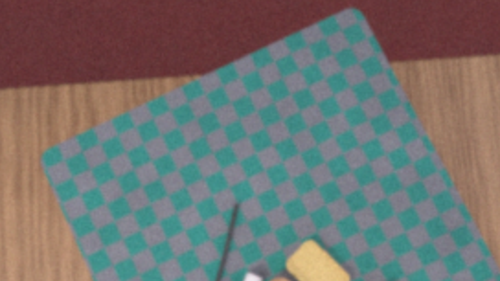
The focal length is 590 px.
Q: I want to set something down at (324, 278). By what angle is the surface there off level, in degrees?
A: 0
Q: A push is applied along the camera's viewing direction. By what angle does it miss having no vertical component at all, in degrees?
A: 77
